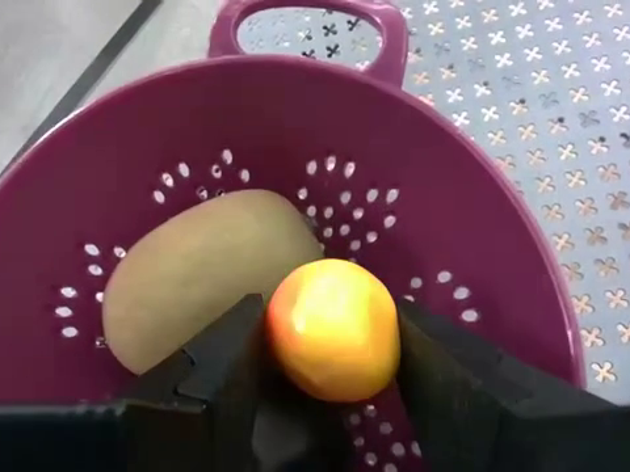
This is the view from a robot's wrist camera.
Question: I'm wondering how far the spot at column 121, row 222 is from the oval fruit near column 198, row 283. A rough figure will do.
Answer: Best guess: 0.04 meters.

Question: Compute the depth of the small fruit near column 334, row 327 in camera coordinates. A rough figure will do.
Answer: The camera is 0.09 meters from the small fruit near column 334, row 327.

Question: Work out how far the small fruit near column 334, row 327 is from the colander near column 21, row 209. A rough figure will do.
Answer: ~0.09 meters

